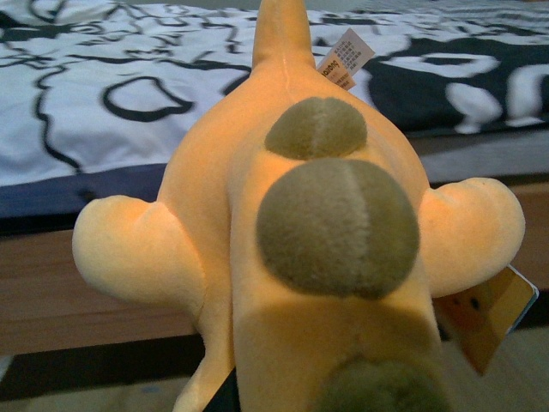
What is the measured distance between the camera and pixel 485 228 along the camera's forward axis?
0.124 metres

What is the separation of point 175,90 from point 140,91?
3.1 centimetres

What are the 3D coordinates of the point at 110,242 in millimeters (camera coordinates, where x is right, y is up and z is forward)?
(-56, -11, 116)

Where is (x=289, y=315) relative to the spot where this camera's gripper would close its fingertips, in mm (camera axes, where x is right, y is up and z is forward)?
(-5, 6, -47)

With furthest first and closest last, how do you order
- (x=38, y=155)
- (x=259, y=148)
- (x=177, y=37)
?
(x=177, y=37), (x=38, y=155), (x=259, y=148)

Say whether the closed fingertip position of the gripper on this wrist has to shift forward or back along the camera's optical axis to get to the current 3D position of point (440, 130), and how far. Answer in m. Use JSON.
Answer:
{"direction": "forward", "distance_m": 0.194}

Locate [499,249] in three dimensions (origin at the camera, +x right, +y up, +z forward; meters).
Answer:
(0.083, -0.015, 0.124)

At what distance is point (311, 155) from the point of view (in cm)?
6.2

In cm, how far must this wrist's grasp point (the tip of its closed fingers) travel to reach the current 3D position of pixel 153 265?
5.0

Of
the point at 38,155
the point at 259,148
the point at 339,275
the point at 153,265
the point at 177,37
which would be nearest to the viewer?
the point at 339,275

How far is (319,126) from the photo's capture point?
0.203 feet

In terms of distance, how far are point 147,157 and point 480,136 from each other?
0.285m

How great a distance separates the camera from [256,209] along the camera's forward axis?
0.062m

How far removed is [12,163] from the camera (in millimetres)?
263

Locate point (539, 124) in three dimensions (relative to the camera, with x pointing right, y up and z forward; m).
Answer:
(0.236, 0.075, 0.300)

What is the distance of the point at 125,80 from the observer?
0.320 m

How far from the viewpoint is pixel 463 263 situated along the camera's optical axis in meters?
0.122

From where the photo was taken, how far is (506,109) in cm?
29.8

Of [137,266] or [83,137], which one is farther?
[83,137]

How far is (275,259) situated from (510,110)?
1.096 ft

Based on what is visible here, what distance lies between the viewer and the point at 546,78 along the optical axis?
32.7 cm

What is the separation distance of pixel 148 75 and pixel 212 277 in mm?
290

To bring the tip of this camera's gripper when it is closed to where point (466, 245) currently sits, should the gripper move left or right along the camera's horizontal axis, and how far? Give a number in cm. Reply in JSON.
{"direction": "right", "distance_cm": 6.2}

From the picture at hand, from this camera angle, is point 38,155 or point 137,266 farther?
point 38,155

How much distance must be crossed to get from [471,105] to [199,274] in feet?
0.956

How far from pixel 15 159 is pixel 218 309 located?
0.248 metres

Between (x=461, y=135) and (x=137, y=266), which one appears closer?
(x=137, y=266)
